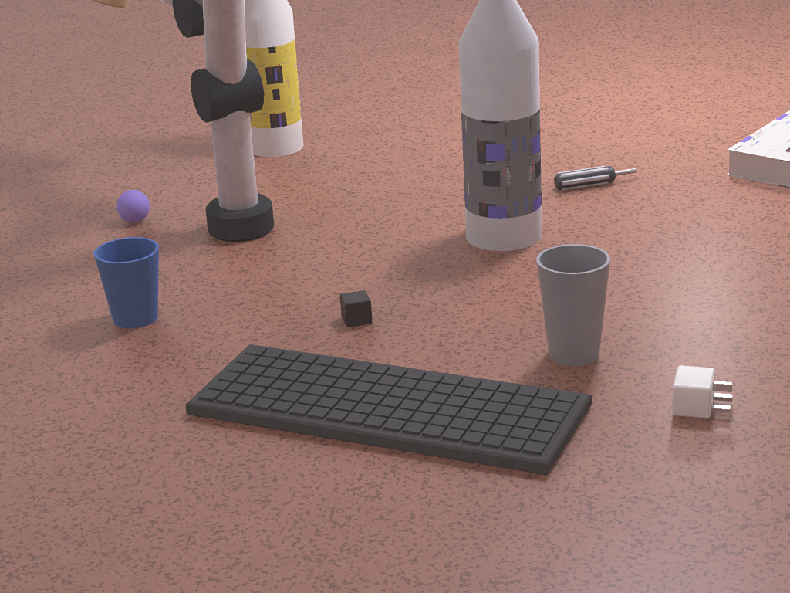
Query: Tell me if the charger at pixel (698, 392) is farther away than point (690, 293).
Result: nope
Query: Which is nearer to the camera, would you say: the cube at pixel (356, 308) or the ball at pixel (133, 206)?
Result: The cube is closer to the camera.
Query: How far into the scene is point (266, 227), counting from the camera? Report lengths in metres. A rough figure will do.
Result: The camera is 1.9 metres from point (266, 227).
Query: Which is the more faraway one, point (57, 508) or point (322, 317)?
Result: Point (322, 317) is further.
